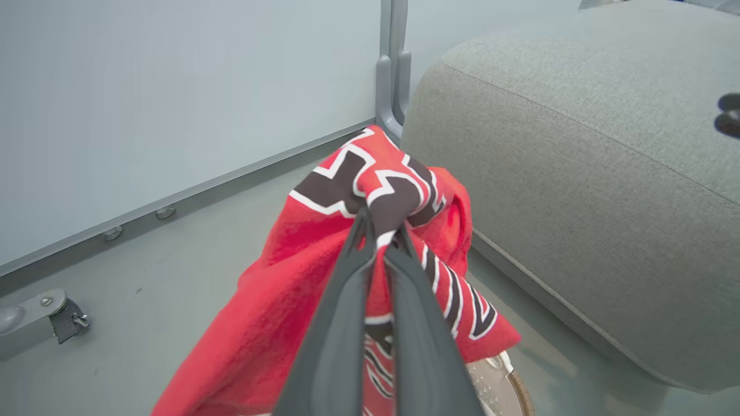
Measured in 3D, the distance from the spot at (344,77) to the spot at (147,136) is 0.397 m.
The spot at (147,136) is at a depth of 0.456 m.
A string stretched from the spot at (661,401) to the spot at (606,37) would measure 0.551 m.
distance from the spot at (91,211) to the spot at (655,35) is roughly 0.985 m
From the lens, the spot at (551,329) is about 0.459 m away.
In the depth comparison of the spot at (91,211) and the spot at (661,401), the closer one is the spot at (661,401).
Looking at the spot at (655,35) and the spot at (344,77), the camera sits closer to the spot at (655,35).
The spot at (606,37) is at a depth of 0.408 m.
